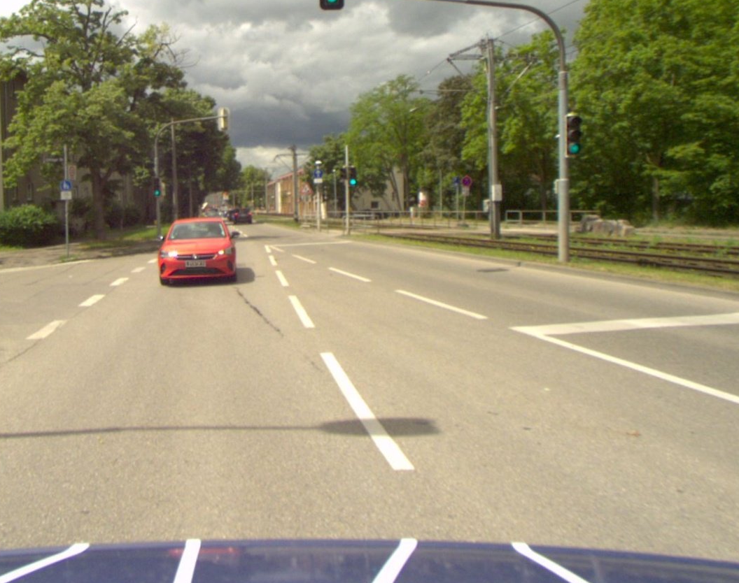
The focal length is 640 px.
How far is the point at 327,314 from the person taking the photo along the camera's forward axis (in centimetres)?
1052

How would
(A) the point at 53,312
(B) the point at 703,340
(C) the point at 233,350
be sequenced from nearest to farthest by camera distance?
1. (C) the point at 233,350
2. (B) the point at 703,340
3. (A) the point at 53,312

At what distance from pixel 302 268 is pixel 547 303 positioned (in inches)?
307

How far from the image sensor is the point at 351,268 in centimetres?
1707

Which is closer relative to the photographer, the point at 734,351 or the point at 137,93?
the point at 734,351

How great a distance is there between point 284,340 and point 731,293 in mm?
7438

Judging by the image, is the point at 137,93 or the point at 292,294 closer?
the point at 292,294

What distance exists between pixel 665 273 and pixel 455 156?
39.8 m

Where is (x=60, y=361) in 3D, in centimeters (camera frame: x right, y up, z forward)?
(-369, -87, 705)

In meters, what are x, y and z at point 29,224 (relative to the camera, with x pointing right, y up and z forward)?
(-15.93, 2.98, 26.85)

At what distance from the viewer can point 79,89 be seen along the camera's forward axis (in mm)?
25814

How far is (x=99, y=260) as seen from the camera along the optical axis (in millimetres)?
22062

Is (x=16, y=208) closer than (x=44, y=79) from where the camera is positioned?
No

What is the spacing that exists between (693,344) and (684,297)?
2.81 m

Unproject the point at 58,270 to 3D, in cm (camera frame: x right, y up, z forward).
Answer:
(-982, 53, 1840)

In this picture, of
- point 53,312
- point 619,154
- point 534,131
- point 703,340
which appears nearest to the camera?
point 703,340

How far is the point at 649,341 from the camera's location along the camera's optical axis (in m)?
8.73

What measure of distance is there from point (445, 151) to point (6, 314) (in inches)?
1856

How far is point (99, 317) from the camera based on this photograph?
33.0 feet

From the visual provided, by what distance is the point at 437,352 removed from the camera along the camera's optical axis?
7.91m

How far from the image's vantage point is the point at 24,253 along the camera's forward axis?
24.4 meters

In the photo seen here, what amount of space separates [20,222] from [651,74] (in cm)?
2864

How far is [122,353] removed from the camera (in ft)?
24.7
